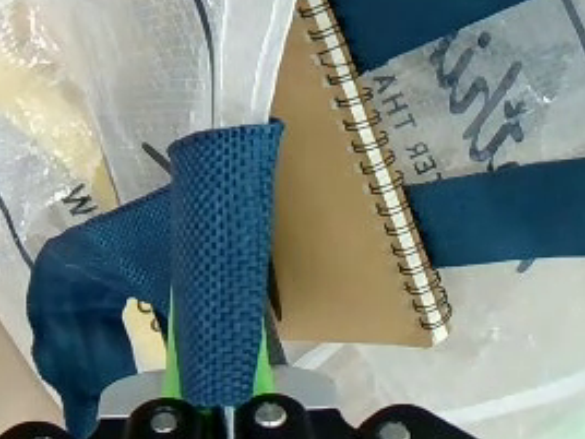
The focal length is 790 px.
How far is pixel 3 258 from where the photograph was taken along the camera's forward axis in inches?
12.28

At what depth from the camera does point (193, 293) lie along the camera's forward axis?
0.398 feet

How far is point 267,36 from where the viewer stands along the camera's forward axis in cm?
12.0

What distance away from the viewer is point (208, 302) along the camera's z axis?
0.121 meters

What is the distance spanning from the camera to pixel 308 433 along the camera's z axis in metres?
0.110

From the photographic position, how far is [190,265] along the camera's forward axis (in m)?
0.121

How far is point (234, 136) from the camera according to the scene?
0.392 ft

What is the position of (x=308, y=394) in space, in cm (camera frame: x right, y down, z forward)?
(0.3, 2.9, 12.8)

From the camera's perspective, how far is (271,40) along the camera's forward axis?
0.394ft

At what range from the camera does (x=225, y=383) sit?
12.1cm
